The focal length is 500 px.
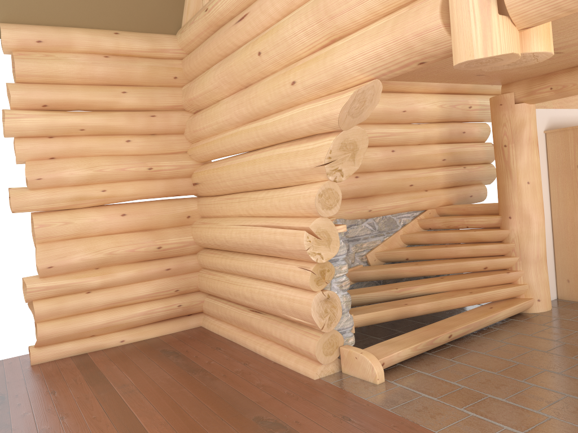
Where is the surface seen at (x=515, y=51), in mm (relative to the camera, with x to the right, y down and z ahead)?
(1347, -984, 2983)

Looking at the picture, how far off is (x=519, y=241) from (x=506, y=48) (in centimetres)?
430

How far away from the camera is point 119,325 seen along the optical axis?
23.0 feet

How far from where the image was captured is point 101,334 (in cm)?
695

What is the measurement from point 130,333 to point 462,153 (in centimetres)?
572

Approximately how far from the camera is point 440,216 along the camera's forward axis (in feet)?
25.5

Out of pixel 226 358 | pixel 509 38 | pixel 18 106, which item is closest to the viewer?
pixel 509 38

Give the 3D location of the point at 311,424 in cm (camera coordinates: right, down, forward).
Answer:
(18, 170, 409)

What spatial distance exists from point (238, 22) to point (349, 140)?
2.18m

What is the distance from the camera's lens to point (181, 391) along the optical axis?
16.7 ft

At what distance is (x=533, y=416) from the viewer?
3856mm

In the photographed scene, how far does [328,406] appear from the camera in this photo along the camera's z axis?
439 cm

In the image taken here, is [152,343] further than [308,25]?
Yes

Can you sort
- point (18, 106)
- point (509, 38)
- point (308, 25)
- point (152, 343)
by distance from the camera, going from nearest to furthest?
1. point (509, 38)
2. point (308, 25)
3. point (18, 106)
4. point (152, 343)

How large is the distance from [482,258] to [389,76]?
373 cm

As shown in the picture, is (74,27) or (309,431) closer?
(309,431)

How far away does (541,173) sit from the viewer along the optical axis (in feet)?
23.0

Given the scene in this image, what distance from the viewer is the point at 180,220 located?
7521mm

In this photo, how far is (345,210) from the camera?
6.77 meters

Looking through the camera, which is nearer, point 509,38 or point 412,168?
point 509,38

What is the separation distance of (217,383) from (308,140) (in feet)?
8.80

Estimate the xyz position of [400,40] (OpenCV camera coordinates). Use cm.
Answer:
(80, -127, 360)

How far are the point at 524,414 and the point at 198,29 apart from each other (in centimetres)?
583
